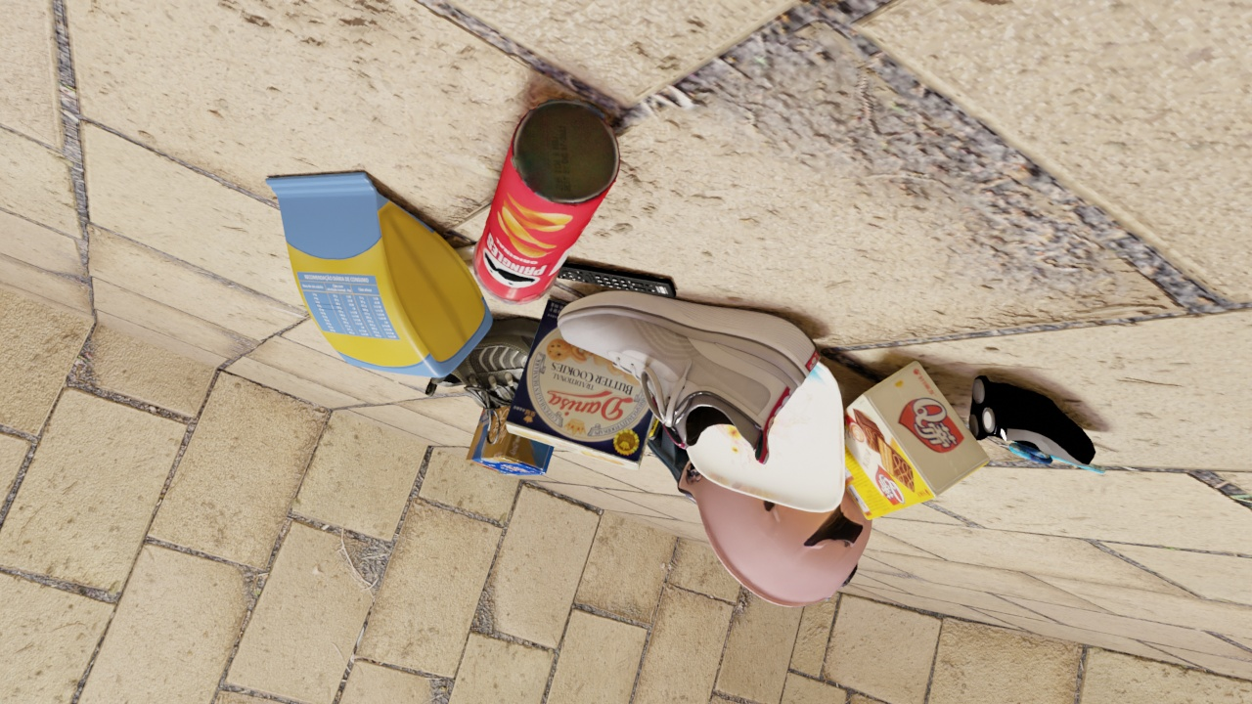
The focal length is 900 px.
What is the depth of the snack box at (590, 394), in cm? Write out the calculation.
Opposite edges: (521, 375), (657, 423)
Physical size parallel to the image plane ≈ 14.9 cm
Size in the image = √((657 - 521)² + (423 - 375)²) = 144 px
Distance from the camera = focal length × physical size / size in the image = 900 × 14.9 / 144 = 93.1 cm
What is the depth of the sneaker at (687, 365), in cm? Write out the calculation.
Opposite edges: (557, 317), (815, 367)
Physical size parallel to the image plane ≈ 24.5 cm
Size in the image = √((815 - 557)² + (367 - 317)²) = 263 px
Distance from the camera = focal length × physical size / size in the image = 900 × 24.5 / 263 = 83.8 cm
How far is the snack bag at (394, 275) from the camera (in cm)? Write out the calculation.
Opposite edges: (268, 177), (457, 366)
Physical size parallel to the image plane ≈ 25.7 cm
Size in the image = √((457 - 268)² + (366 - 177)²) = 267 px
Distance from the camera = focal length × physical size / size in the image = 900 × 25.7 / 267 = 86.6 cm
